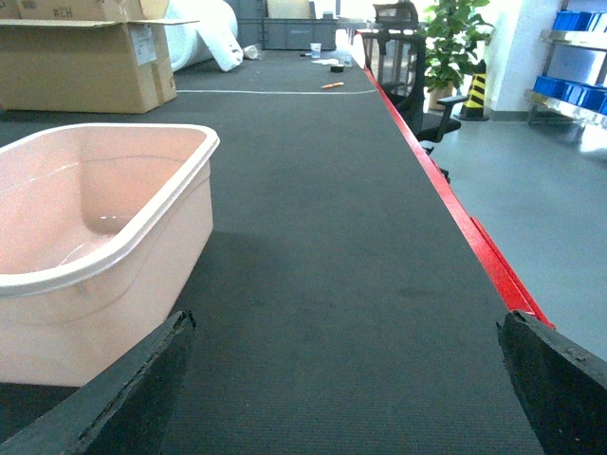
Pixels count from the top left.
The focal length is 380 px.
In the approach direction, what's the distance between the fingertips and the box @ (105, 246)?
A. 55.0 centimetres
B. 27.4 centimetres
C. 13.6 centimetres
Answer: C
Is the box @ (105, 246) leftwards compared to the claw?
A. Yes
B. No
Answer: A
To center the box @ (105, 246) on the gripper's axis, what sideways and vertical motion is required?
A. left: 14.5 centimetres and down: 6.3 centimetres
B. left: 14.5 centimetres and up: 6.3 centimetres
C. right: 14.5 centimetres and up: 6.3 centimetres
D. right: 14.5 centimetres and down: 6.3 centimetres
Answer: A
